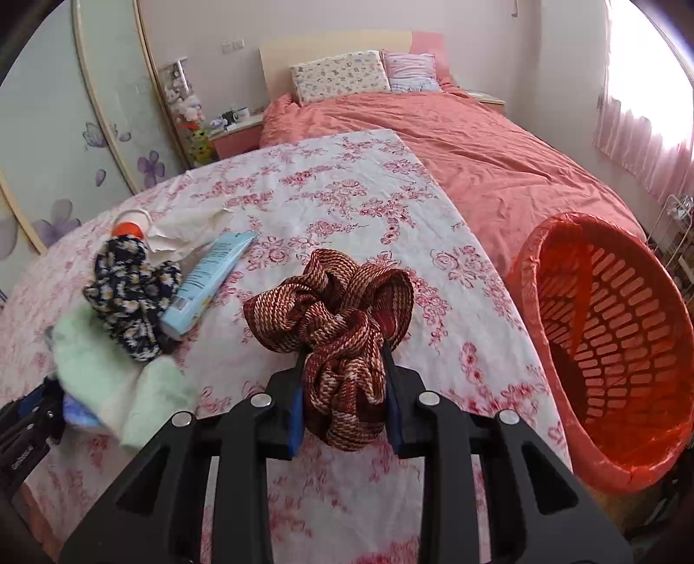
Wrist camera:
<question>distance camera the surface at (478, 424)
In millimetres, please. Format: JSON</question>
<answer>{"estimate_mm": 66}</answer>
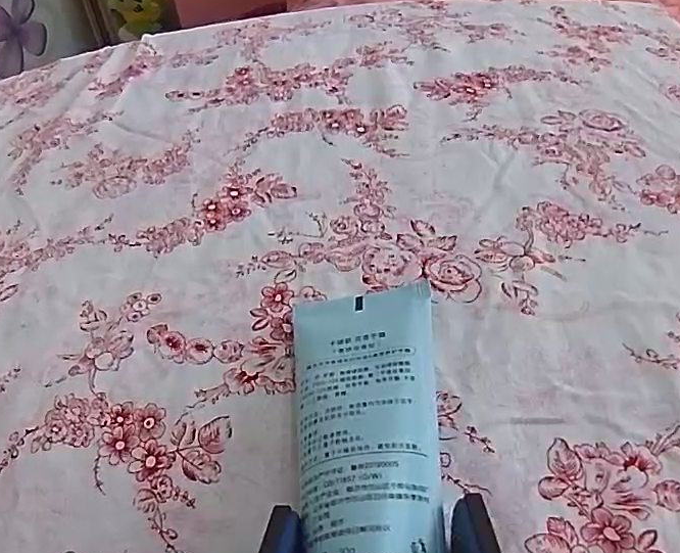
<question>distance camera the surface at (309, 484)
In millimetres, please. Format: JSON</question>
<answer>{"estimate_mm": 120}</answer>
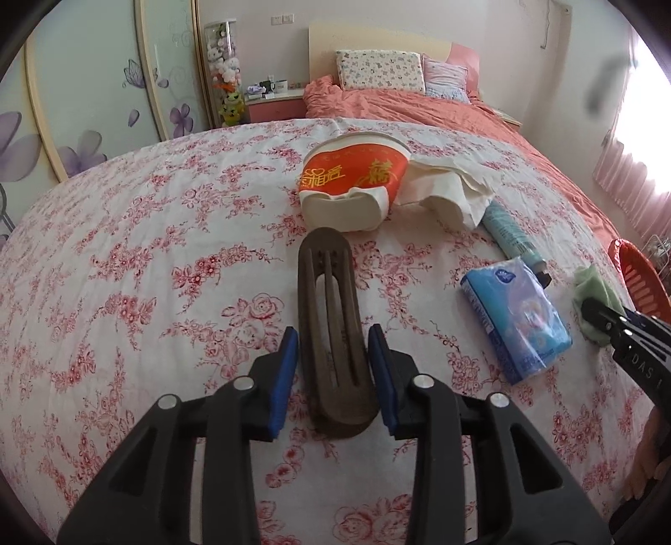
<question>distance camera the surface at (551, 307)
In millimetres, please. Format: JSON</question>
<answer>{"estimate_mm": 115}</answer>
